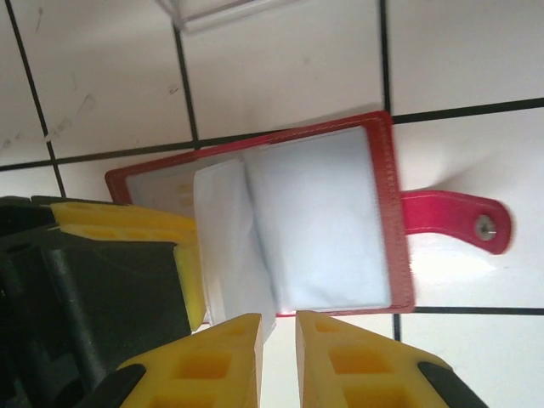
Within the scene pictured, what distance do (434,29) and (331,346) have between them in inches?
5.55

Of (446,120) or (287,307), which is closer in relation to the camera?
(446,120)

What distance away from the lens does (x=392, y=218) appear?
0.536ft

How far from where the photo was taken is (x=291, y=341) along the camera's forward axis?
0.203 meters

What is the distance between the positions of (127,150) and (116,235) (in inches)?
3.90

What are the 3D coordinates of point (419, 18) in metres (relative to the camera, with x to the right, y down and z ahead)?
(0.064, -0.082, 0.143)

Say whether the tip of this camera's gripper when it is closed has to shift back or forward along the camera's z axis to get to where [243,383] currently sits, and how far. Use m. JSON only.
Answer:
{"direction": "back", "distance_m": 0.034}

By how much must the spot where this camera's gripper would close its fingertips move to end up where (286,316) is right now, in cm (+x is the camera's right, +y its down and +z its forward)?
(0.6, 3.0, 10.4)

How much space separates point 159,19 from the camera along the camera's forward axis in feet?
0.559

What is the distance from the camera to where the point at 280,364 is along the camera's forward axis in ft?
0.688

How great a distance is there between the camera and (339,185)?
0.538ft

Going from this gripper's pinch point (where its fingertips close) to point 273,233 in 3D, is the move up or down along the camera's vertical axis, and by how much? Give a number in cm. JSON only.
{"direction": "up", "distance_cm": 2.1}

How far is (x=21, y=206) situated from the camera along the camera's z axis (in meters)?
0.122

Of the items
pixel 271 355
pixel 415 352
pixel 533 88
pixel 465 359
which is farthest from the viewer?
pixel 271 355

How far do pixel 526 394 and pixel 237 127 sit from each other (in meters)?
0.208

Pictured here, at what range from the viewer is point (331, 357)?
6.6 centimetres

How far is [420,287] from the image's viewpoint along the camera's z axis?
0.176 metres

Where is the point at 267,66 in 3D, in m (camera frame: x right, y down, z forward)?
(-0.002, -0.069, 0.164)

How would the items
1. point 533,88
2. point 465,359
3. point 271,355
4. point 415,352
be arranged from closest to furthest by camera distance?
1. point 415,352
2. point 533,88
3. point 465,359
4. point 271,355

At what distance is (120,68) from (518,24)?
190 millimetres

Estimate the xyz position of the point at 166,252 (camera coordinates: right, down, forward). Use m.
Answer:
(-0.035, 0.015, 0.110)

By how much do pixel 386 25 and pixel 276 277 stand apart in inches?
5.26

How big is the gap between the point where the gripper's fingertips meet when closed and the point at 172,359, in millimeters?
34

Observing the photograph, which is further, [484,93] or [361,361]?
[484,93]

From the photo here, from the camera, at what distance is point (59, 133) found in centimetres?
20.3

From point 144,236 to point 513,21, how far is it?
6.66 inches

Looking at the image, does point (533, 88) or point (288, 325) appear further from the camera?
point (288, 325)
